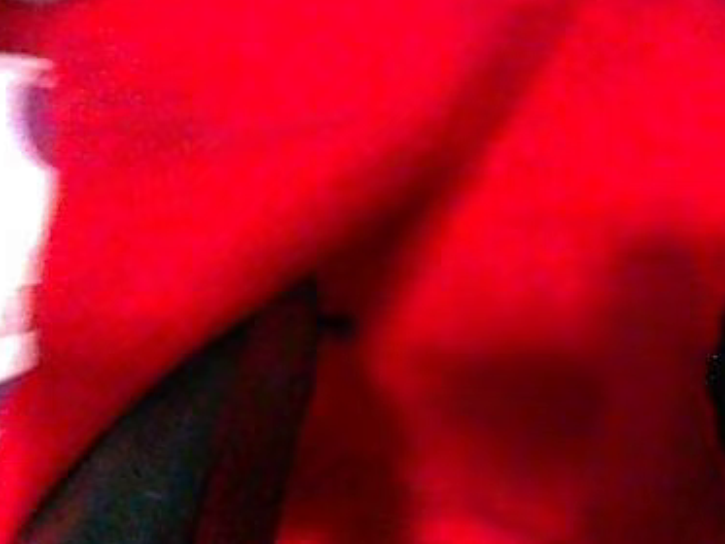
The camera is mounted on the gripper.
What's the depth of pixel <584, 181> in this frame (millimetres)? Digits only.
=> 97
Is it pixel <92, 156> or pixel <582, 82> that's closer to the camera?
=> pixel <92, 156>
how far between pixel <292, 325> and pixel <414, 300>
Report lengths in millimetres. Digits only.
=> 17
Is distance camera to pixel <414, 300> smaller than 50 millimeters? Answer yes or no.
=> No.
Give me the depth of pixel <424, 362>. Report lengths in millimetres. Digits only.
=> 100
